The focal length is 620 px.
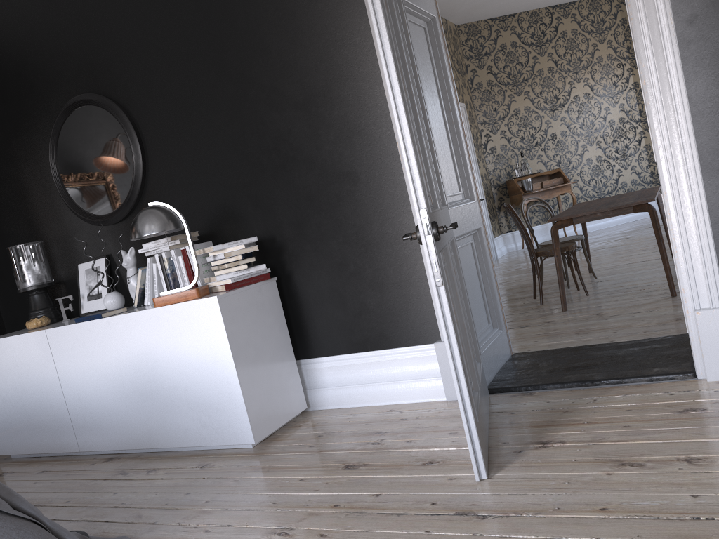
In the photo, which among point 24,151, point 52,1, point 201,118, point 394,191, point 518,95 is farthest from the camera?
point 518,95

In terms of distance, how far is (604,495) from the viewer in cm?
211

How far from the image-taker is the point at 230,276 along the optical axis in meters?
3.62

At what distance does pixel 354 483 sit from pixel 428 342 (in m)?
1.09

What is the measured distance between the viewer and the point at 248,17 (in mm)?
3671

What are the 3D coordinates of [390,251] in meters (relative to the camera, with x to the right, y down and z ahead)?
(0.18, -0.17, 3.55)

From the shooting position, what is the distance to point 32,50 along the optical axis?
452 centimetres

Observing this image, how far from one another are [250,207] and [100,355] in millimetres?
1301

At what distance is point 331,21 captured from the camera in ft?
11.3

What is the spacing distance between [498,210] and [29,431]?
821 centimetres

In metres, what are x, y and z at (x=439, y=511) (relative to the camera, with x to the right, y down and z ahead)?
(0.29, 0.84, 2.27)

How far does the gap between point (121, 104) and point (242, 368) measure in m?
2.11

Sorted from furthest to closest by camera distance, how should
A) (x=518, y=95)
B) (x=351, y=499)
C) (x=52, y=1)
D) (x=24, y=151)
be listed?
1. (x=518, y=95)
2. (x=24, y=151)
3. (x=52, y=1)
4. (x=351, y=499)

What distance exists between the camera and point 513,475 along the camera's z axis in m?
2.42

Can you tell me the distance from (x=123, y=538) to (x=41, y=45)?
3585 mm

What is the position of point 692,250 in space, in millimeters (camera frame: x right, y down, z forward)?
(1528, -146, 2856)

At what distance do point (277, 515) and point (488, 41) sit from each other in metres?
9.69

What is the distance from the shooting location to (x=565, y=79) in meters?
10.7

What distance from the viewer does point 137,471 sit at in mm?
3551

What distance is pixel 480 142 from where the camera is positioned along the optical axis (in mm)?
10499

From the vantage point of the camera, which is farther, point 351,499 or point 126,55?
point 126,55

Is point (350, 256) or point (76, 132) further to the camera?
point (76, 132)
